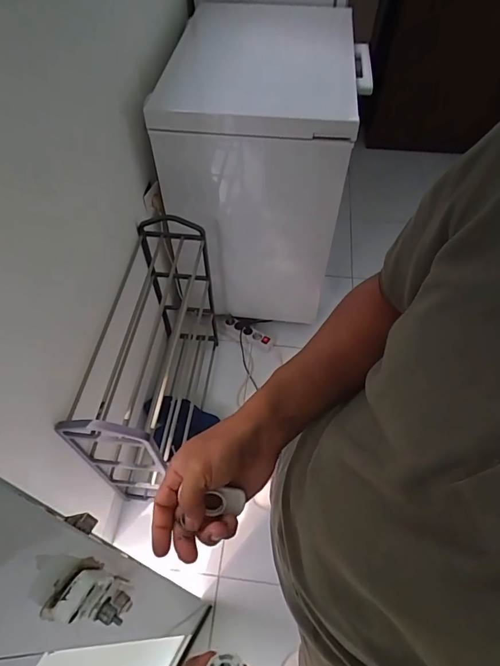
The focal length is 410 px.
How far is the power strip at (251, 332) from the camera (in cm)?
164.4
